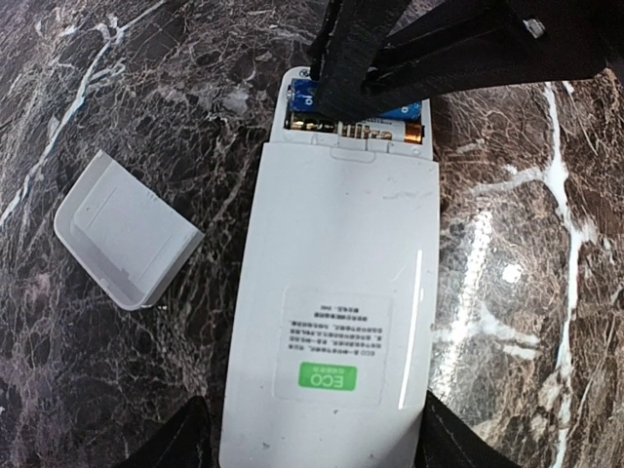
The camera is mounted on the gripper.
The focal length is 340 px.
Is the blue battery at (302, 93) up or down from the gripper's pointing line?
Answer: up
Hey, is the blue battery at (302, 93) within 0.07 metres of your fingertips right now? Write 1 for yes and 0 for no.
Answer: 0
